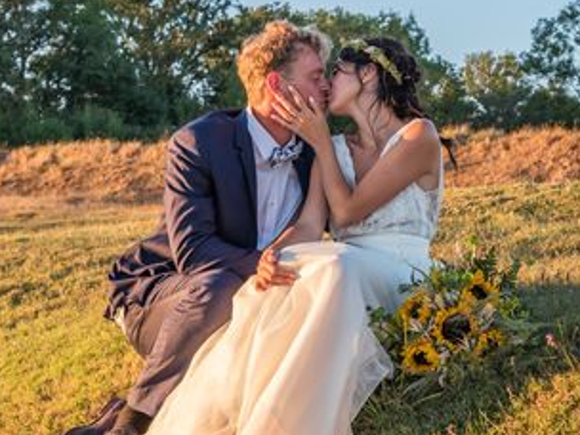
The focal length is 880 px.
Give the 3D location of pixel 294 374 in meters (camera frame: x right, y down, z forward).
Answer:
(0.03, 0.82, 4.71)

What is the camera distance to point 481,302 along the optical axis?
17.7ft

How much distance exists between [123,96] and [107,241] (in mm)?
37115

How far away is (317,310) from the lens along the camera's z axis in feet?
15.6

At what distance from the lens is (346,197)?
227 inches

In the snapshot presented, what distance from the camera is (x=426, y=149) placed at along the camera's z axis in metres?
5.81

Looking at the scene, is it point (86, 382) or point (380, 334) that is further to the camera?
point (86, 382)

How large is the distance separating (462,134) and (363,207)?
1980cm

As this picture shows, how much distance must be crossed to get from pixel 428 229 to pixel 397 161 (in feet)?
2.16

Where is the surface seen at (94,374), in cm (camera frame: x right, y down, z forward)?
(-167, 133, 775)

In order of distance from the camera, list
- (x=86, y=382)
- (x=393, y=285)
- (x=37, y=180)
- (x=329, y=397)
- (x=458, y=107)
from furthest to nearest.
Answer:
(x=458, y=107) → (x=37, y=180) → (x=86, y=382) → (x=393, y=285) → (x=329, y=397)

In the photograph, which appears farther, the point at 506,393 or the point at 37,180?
the point at 37,180

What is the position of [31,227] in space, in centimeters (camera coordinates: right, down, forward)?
(-567, 21, 1967)

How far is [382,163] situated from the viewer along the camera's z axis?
5741mm

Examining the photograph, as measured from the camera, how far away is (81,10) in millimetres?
50372

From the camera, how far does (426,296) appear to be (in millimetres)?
5349

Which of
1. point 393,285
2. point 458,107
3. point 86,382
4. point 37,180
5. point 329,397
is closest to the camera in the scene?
point 329,397

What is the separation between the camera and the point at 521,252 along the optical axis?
1043 centimetres

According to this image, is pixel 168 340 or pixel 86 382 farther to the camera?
pixel 86 382

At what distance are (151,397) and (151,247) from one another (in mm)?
1127

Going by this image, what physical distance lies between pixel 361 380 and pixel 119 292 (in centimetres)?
218

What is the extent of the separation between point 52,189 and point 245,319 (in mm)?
23362

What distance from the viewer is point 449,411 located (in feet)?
16.6
